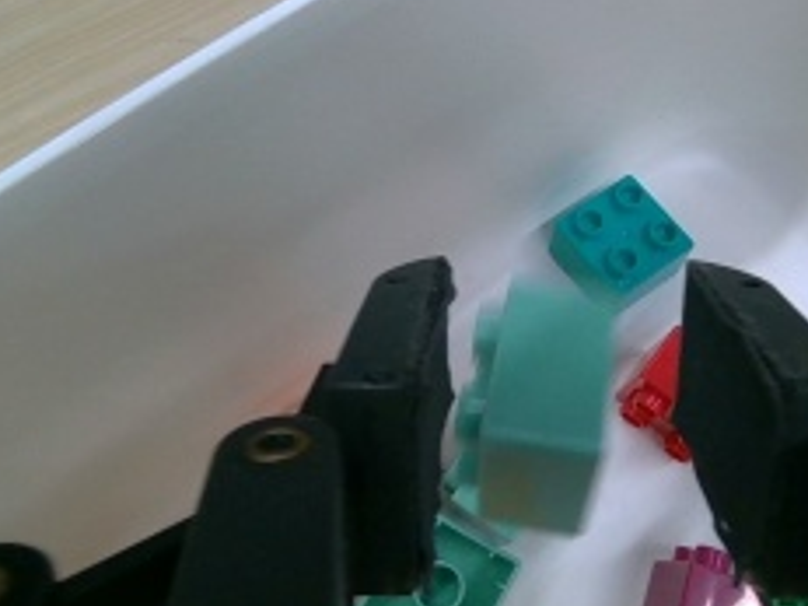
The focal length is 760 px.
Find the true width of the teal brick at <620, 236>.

About 3.5 cm across.

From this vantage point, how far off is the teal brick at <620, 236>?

Approximately 23.1 cm.

